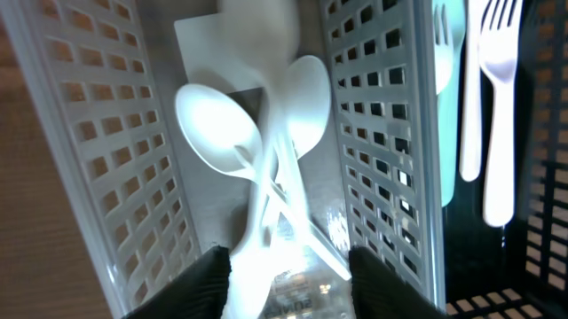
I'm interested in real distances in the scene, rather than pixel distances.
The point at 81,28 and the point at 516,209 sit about 28cm from each other.
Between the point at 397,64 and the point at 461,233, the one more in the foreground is the point at 397,64.
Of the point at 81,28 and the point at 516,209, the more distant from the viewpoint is the point at 516,209.
